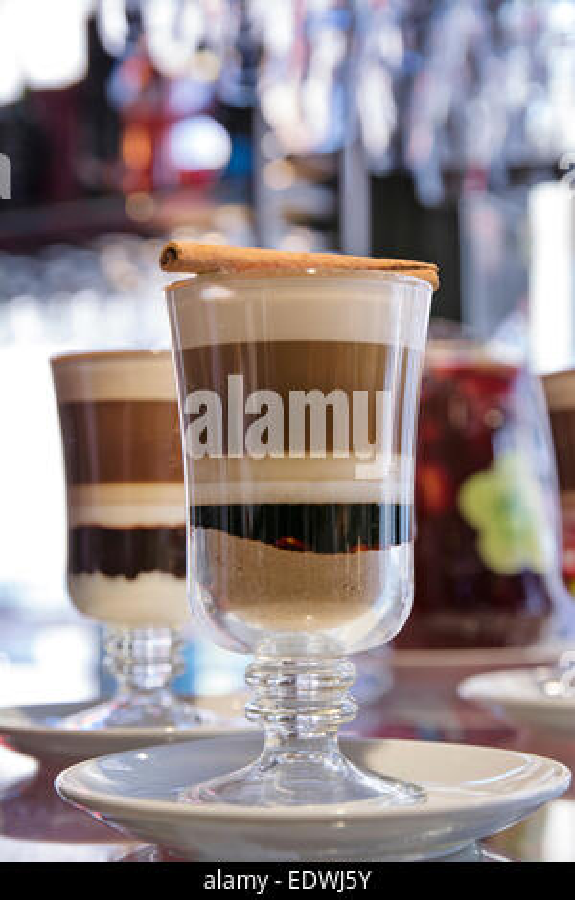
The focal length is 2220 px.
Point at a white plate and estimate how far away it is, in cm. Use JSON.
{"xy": [317, 832], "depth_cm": 55.4}
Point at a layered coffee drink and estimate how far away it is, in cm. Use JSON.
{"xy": [299, 489], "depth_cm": 63.7}
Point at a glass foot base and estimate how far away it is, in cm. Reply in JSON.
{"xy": [303, 784], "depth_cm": 61.4}
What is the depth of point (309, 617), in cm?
63.2
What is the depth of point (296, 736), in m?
0.629
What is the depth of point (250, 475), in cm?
64.0
